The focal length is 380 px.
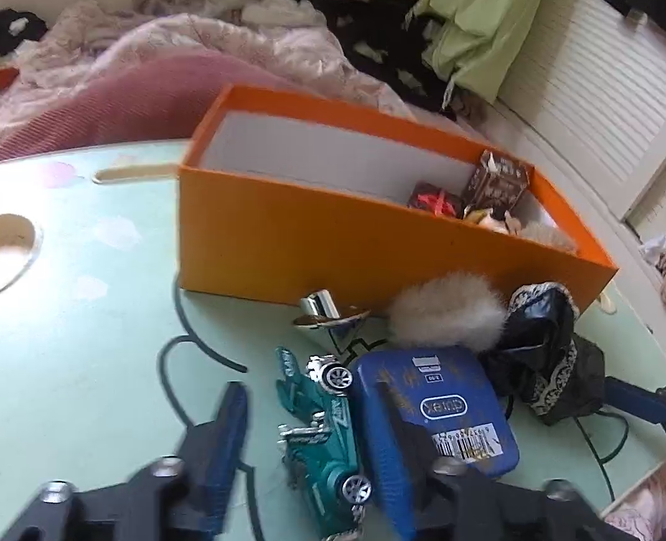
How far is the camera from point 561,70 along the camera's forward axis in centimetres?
77.9

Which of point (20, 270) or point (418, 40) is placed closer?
point (20, 270)

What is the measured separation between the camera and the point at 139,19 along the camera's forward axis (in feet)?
2.504

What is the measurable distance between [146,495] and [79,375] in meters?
0.103

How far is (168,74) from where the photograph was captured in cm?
31.1

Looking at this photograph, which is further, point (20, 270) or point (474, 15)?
point (474, 15)

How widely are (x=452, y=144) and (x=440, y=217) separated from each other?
0.132 m

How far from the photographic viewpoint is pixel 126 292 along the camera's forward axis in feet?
0.559

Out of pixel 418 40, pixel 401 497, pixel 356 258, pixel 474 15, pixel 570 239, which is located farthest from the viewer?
pixel 418 40

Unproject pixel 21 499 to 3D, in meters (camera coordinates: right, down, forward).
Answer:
(-0.115, 0.083, 0.087)

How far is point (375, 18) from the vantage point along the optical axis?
3.495 ft

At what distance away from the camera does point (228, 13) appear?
93.1 cm

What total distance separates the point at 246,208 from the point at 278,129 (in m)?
0.123

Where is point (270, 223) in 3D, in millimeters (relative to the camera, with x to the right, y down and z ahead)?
(-25, -19, 154)

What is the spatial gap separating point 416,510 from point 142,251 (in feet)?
0.611

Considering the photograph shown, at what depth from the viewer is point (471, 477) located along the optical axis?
0.071 meters

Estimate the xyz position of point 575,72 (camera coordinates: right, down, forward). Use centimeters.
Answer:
(62.6, -51.3, 74.0)

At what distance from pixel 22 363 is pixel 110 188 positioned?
0.456 feet

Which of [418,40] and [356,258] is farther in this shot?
[418,40]

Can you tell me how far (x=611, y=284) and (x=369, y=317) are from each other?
0.291m

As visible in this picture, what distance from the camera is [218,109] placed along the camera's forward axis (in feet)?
0.640

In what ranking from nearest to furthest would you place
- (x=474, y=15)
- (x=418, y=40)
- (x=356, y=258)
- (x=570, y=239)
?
(x=356, y=258) < (x=570, y=239) < (x=474, y=15) < (x=418, y=40)

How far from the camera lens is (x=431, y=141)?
25.8 cm
